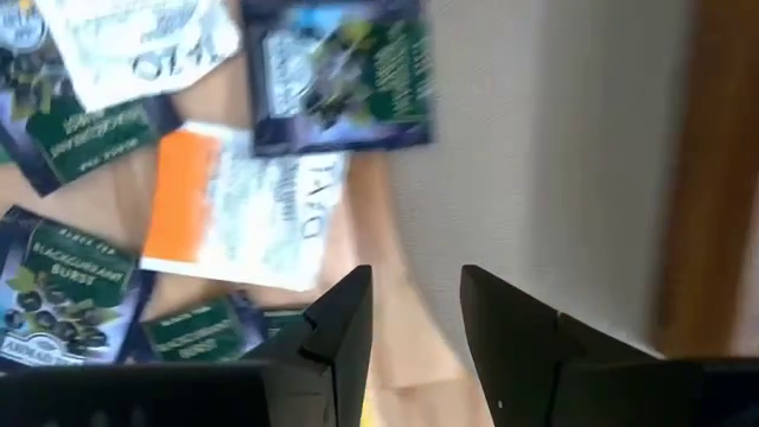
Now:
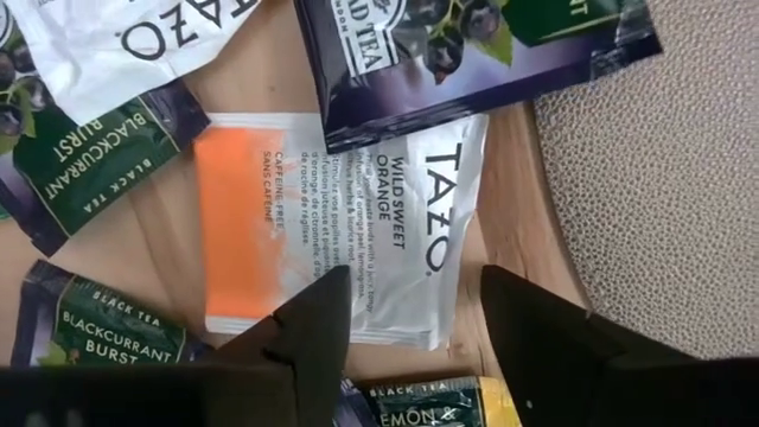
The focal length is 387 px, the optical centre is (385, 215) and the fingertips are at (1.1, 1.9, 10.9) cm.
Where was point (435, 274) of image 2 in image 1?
[309, 239]
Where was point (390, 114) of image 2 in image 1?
[293, 141]
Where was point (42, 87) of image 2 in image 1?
[62, 83]
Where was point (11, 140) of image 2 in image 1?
[28, 112]
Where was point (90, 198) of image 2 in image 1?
[84, 161]
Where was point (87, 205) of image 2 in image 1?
[81, 166]
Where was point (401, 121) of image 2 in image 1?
[298, 147]
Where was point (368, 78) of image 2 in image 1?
[283, 118]
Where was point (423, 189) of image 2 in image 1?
[306, 186]
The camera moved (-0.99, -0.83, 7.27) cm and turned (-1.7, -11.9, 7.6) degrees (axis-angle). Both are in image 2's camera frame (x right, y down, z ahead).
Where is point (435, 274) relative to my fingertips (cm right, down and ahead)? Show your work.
Same point in image 1: (309, 239)
Lens distortion: small
Corrected for the turn = (309, 239) rotated by (1.7, 11.9, -7.6) degrees = (393, 232)
Shift in x = 393 - 435 = -42 px
Pixels from centre = 393 - 385 = 8 px
Depth = (focal length × move right - pixels from centre × move ahead) / shift = (387 × (-0.99) - 8 × 7.27) / (-42) = (-383.13 - 58.16) / (-42) = -441.29 / (-42) = 10.5 cm
Right of the camera = (x - centre x) × depth / focal length = (435 - 385) × 10.5 / 387 = 1.4 cm
Down from the camera = (y - centre y) × depth / focal length = (274 - 215) × 10.5 / 387 = 1.6 cm
Offset = (right, down, depth) - fingertips = (1.4, 1.6, 10.5) - (1.1, 1.9, 10.9) = (0.3, -0.3, -0.4) cm
Between the fingers? yes
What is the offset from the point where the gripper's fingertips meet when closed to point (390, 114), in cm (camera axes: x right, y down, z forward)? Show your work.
Same point in image 1: (293, 141)
Lens distortion: small
Corrected for the turn = (293, 141) rotated by (1.7, 11.9, -7.6) degrees = (365, 139)
Shift in x = 365 - 390 = -25 px
Pixels from centre = 365 - 385 = -20 px
Depth = (focal length × move right - pixels from centre × move ahead) / shift = (387 × (-0.99) - (-20) × 7.27) / (-25) = (-383.13 - (-145.4)) / (-25) = -237.73 / (-25) = 9.5 cm
Right of the camera = (x - centre x) × depth / focal length = (390 - 385) × 9.5 / 387 = 0.1 cm
Down from the camera = (y - centre y) × depth / focal length = (114 - 215) × 9.5 / 387 = -2.5 cm
Offset = (right, down, depth) - fingertips = (0.1, -2.5, 9.5) - (1.1, 1.9, 10.9) = (-1.0, -4.4, -1.4) cm
Between the fingers? no
